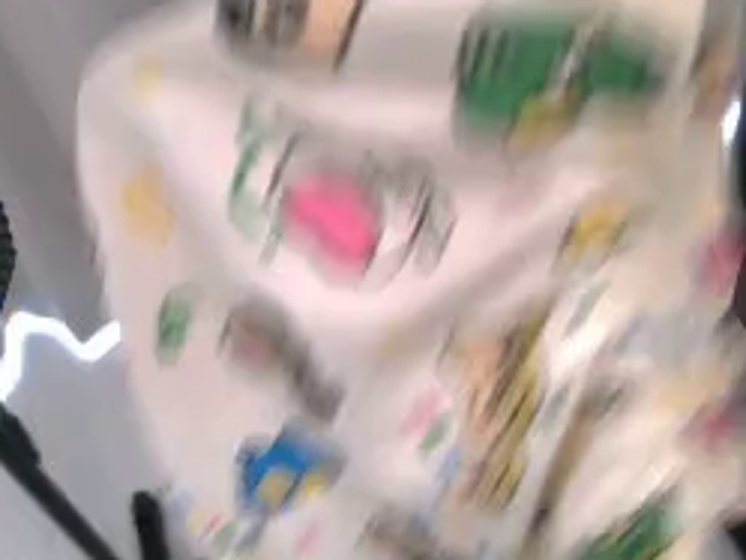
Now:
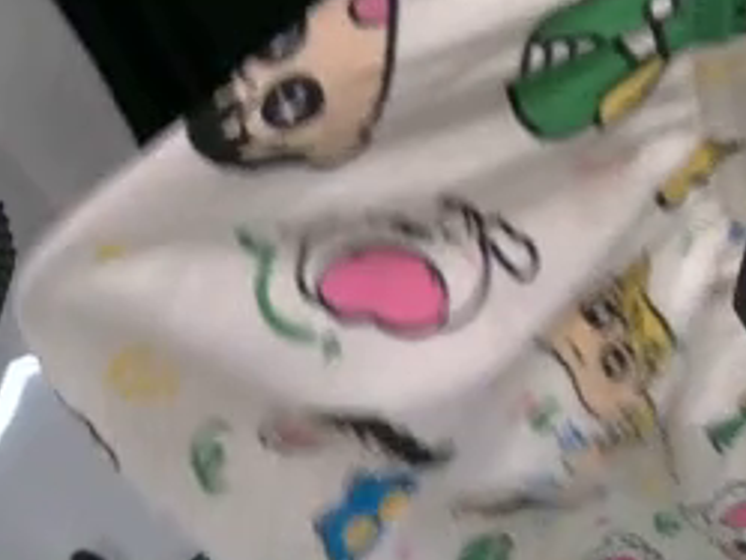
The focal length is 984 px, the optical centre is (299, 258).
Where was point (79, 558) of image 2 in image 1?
[139, 498]
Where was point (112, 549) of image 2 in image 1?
[170, 501]
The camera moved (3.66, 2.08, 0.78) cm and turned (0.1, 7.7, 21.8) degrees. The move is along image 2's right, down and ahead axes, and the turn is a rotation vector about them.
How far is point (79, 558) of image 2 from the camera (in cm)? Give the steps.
Same point in image 1: (139, 498)
Lens distortion: small
Corrected for the turn = (139, 498) rotated by (-0.1, -7.7, -21.8) degrees = (108, 574)
Shift in x = 108 - 79 = 29 px
Pixels from centre = 108 - 299 = -191 px
Depth = (focal length * move right - pixels from centre * move ahead) / shift = (984 * 3.66 - (-191) * 0.78) / 29 = (3601.44 - (-148.98)) / 29 = 3750.42 / 29 = 129.3 cm
